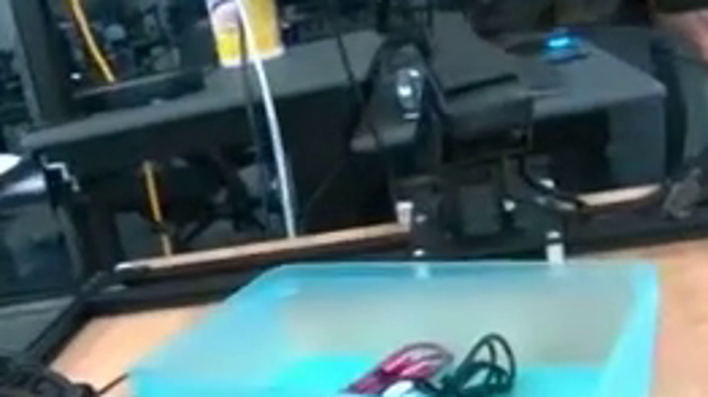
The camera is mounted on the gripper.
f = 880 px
Are the camera and the surface at (222, 39) separated by more than 3.4 m?
A. No
B. Yes
A
Are the camera and the surface at (633, 85) separated by more than 0.5 m?
A. Yes
B. No
A
Are the camera and the surface at (676, 314) separated by more than 0.9 m?
A. Yes
B. No
B
Are the camera and the surface at (393, 241) separated by more than 1 m?
A. No
B. Yes
A
